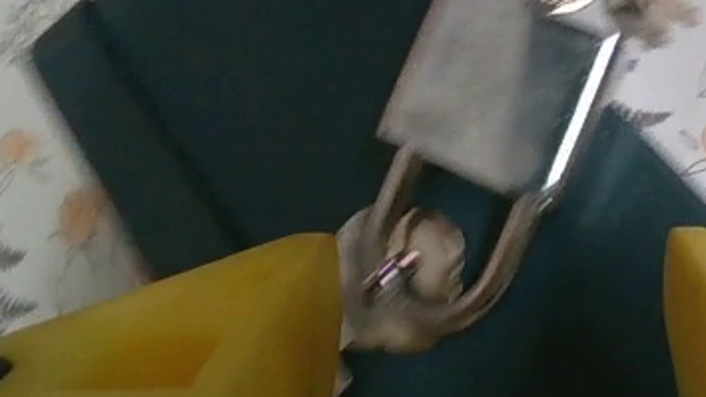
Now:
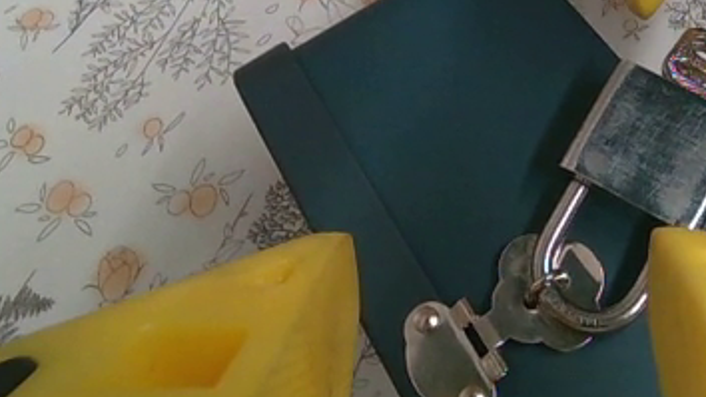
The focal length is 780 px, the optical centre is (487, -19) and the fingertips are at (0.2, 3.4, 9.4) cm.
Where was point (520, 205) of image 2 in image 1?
[357, 174]
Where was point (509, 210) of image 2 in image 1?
[344, 182]
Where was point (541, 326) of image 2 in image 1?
[384, 325]
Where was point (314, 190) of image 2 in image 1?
[119, 187]
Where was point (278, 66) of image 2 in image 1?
[74, 32]
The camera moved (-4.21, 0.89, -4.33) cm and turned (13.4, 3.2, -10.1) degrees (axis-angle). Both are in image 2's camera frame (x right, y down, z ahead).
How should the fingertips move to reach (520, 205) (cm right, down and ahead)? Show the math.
Match in image 1: (357, 174)
Lens distortion: small
Corrected for the turn = (357, 174) rotated by (-13.4, -3.2, 10.1) degrees = (246, 353)
Disparity in x = 246 - 520 = -274 px
Pixels from centre = 246 - 487 = -241 px
Depth = (focal length * move right - pixels from centre * move ahead) / disparity = (780 * (-4.21) - (-241) * (-4.33)) / (-274) = (-3283.8 - 1043.53) / (-274) = -4327.33 / (-274) = 15.8 cm
Right of the camera = (x - centre x) * depth / focal length = (520 - 487) * 15.8 / 780 = 0.7 cm
Down from the camera = (y - centre y) * depth / focal length = (205 - (-19)) * 15.8 / 780 = 4.5 cm
From the fingertips = (right, down, depth) - fingertips = (0.7, 4.5, 15.8) - (0.2, 3.4, 9.4) = (0.5, 1.1, 6.4) cm
Between the fingers? no
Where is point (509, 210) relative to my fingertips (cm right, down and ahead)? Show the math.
Match in image 1: (344, 182)
Lens distortion: small
Corrected for the turn = (344, 182) rotated by (-13.4, -3.2, 10.1) degrees = (229, 360)
Disparity in x = 229 - 509 = -280 px
Pixels from centre = 229 - 487 = -258 px
Depth = (focal length * move right - pixels from centre * move ahead) / disparity = (780 * (-4.21) - (-258) * (-4.33)) / (-280) = (-3283.8 - 1117.14) / (-280) = -4400.94 / (-280) = 15.7 cm
Right of the camera = (x - centre x) * depth / focal length = (509 - 487) * 15.7 / 780 = 0.4 cm
Down from the camera = (y - centre y) * depth / focal length = (210 - (-19)) * 15.7 / 780 = 4.6 cm
From the fingertips = (right, down, depth) - fingertips = (0.4, 4.6, 15.7) - (0.2, 3.4, 9.4) = (0.2, 1.2, 6.3) cm
Between the fingers? no
